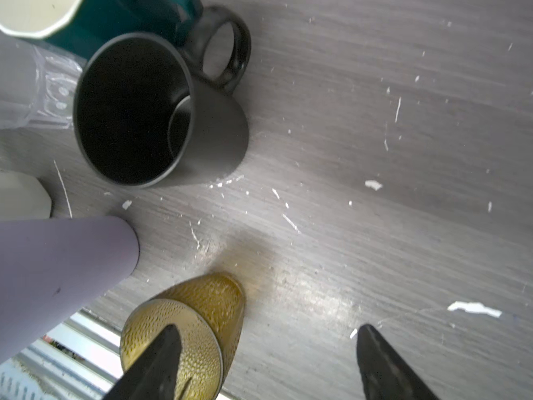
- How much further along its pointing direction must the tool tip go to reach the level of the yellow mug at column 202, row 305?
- The yellow mug at column 202, row 305 is 2.4 inches ahead.
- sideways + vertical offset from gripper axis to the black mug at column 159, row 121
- It's 3.7 inches left and 1.2 inches up in the gripper's frame.
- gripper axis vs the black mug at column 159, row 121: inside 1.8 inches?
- no
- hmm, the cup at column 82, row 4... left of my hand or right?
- My answer: left.
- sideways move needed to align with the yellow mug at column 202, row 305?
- Approximately 1.8 inches left.
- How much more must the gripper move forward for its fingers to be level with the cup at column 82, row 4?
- It's 3.9 inches.
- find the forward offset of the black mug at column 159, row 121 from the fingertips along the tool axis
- 6.2 inches along the approach axis.
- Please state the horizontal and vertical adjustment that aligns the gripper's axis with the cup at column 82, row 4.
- The sideways and vertical offset from the gripper's axis to the cup at column 82, row 4 is 3.9 inches left and 4.0 inches up.
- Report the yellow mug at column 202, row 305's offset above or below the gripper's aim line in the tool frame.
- You'd move 2.2 inches down.
